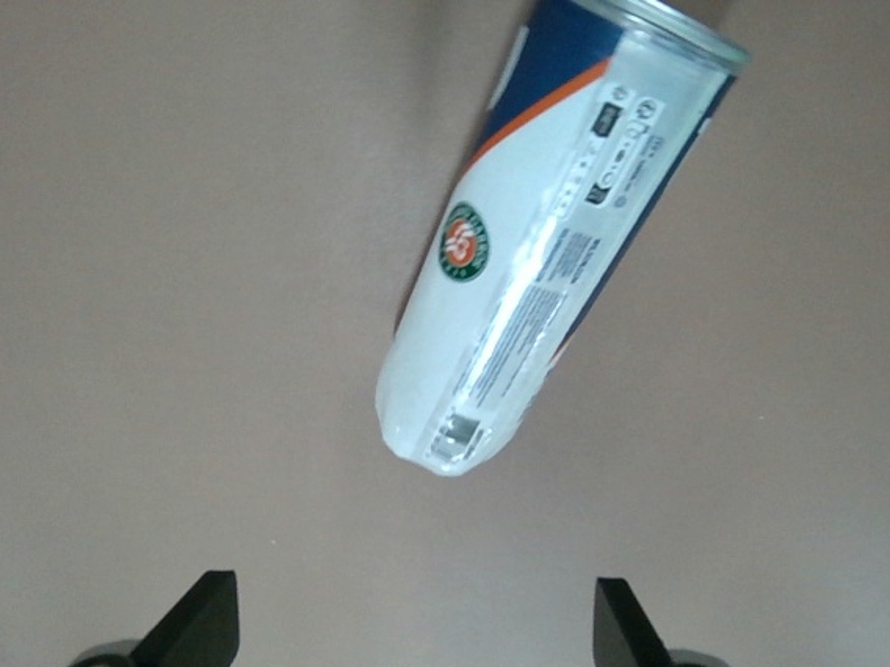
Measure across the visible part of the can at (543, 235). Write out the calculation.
True size ~ 6.7 cm
Edges: (458, 183), (609, 276)
Size in the image = sqrt((609 - 458)**2 + (276 - 183)**2) = 177 px
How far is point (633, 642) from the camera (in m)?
0.119
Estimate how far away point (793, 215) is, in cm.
27.8
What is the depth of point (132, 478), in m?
0.424
